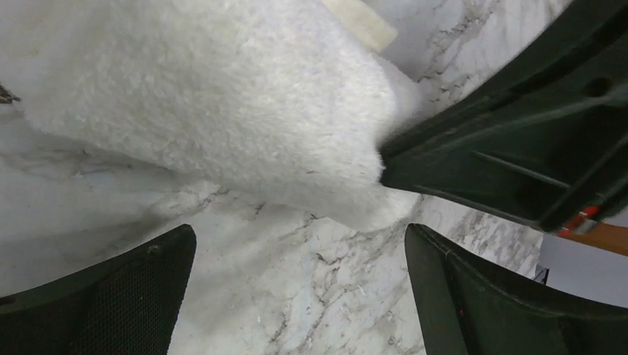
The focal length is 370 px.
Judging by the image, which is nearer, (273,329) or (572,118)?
(572,118)

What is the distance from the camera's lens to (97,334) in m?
0.082

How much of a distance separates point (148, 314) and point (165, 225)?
5.7cm

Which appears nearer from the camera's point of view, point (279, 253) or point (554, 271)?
point (279, 253)

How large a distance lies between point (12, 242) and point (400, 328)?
0.306 meters

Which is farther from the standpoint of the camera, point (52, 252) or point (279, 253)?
point (279, 253)

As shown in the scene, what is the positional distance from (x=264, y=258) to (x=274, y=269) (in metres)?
0.011

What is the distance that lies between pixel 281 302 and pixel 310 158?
0.396 feet

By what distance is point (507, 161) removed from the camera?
15.1cm

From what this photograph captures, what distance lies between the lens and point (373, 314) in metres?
0.298

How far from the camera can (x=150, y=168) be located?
14.9 cm

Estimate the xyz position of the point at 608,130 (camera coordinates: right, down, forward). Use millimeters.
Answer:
(114, -18, 142)

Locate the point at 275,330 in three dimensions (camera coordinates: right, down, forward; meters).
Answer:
(-0.023, 0.091, 0.221)

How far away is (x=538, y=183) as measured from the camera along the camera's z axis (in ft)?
0.541

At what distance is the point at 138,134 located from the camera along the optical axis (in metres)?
0.110

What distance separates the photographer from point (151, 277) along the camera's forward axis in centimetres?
10.8

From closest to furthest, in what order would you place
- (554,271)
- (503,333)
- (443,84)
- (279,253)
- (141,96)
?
(503,333), (141,96), (279,253), (443,84), (554,271)

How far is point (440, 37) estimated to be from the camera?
0.275 metres

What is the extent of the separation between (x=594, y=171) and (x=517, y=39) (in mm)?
281

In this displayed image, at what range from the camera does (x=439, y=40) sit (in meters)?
0.275

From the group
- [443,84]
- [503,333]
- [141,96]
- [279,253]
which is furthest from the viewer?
[443,84]

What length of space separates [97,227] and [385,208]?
113 mm

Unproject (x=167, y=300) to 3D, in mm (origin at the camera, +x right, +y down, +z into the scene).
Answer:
(-48, 40, 121)
